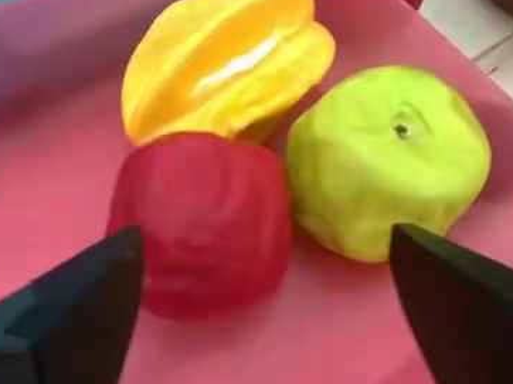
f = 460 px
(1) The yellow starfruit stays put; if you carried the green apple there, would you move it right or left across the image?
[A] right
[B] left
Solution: [B] left
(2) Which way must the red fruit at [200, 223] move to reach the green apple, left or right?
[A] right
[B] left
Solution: [A] right
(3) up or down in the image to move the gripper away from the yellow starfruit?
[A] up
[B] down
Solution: [B] down
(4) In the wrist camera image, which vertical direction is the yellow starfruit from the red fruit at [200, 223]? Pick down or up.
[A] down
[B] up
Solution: [B] up
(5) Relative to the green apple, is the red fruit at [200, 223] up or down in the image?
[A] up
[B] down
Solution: [B] down
